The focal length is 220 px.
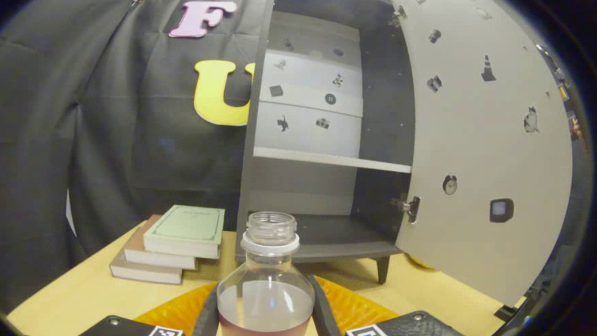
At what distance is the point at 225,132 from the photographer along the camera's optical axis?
790mm

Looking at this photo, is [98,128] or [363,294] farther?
[98,128]

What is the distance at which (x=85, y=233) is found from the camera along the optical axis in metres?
0.55

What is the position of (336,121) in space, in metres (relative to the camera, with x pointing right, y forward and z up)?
(0.133, 0.720, 0.179)

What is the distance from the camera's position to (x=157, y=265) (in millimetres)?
379

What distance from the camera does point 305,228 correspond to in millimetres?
559

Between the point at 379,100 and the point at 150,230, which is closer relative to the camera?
the point at 150,230

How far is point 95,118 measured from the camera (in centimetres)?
57.9

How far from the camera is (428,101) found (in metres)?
0.42

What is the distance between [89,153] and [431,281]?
136.4 centimetres

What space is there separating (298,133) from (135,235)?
60.0 cm

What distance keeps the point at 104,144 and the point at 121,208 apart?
310 mm

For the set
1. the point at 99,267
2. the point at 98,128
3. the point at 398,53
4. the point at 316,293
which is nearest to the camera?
the point at 316,293

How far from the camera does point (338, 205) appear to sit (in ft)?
2.39

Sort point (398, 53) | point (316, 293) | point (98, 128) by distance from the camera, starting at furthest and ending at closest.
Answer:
point (98, 128) > point (398, 53) > point (316, 293)

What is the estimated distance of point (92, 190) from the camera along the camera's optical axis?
1.873 ft

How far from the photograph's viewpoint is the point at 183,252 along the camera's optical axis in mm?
400

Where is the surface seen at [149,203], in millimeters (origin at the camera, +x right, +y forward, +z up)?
(-588, 704, -162)

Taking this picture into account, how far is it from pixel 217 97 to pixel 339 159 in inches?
24.05

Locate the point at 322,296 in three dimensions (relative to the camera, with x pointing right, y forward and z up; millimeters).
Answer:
(17, 105, -85)

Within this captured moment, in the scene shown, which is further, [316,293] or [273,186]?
[273,186]

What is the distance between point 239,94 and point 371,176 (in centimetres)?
60.8

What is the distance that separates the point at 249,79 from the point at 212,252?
75.0 centimetres
